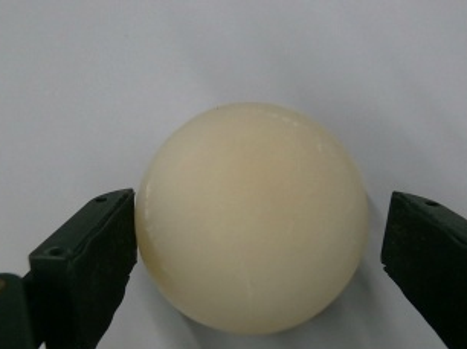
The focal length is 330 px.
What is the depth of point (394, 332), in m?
0.111
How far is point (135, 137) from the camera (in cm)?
13.3
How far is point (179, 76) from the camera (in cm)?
13.9
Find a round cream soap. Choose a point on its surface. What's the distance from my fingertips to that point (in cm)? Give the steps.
Where the fingertips would meet: pixel (253, 202), depth ~ 11.2 cm
Round cream soap: pixel (251, 204), depth ~ 9.1 cm
Ahead = object depth - fingertip depth = 9.1 - 11.2 = -2.1 cm
Right of the fingertips ~ -0.2 cm
Down from the fingertips ~ 0.0 cm
Total distance = sqrt(ahead**2 + right**2 + down**2) = sqrt((-2.1)**2 + (-0.2)**2 + 0.0**2) = 2.1 cm
